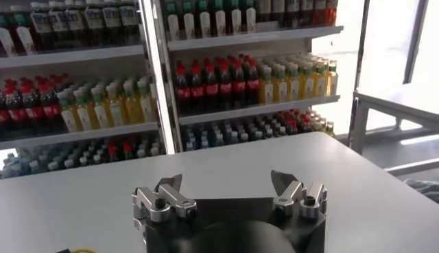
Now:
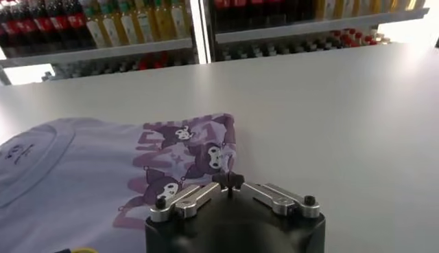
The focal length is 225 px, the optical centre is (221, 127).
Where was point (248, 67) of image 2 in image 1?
[201, 159]
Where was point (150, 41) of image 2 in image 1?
[120, 125]
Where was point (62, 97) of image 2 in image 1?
[41, 195]
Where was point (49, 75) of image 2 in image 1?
[11, 157]
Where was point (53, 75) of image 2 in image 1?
[16, 156]
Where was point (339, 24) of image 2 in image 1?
[279, 107]
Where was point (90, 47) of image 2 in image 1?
[62, 131]
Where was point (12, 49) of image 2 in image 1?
out of view
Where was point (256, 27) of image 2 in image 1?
[213, 111]
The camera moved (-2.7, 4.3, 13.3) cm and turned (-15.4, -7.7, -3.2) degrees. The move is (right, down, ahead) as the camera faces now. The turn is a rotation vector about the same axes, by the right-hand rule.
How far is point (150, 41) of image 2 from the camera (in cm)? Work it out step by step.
Match in image 1: (120, 125)
Lens distortion: small
Without the rotation = (120, 125) rotated by (15.4, 7.7, 3.2) degrees = (153, 60)
Shift in y = 60 − 41 = 19 px
Pixels from centre = 60 − 127 = -67 px
Depth = (focal length × move down − pixels from centre × move ahead) / shift = (225 × 4.3 − (-67) × 13.3) / 19 = (967.5 − (-891.1)) / 19 = 1858.6 / 19 = 97.8 cm
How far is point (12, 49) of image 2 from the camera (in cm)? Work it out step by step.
Match in image 1: out of view, so can't triangulate
Estimated depth ≈ 100.8 cm
